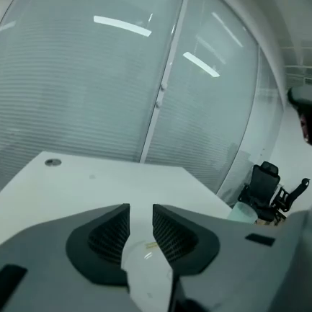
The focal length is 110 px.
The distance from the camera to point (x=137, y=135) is 624 mm.
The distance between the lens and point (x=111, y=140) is 572 mm.
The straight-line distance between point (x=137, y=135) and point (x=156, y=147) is 143 mm.
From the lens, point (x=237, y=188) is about 1483 mm away.
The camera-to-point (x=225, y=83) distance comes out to 736 mm.
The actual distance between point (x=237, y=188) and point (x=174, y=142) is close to 1493 mm.
